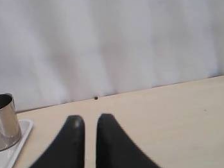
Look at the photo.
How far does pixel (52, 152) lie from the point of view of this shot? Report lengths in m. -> Approx. 0.086 m.
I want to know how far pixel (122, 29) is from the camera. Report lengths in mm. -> Approx. 689 mm.
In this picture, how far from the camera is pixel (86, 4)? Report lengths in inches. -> Approx. 25.8 in.
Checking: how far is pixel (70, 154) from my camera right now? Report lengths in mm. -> Approx. 85 mm.
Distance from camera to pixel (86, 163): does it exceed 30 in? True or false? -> False.
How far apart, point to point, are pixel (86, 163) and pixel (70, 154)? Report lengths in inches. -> Approx. 17.9 in.
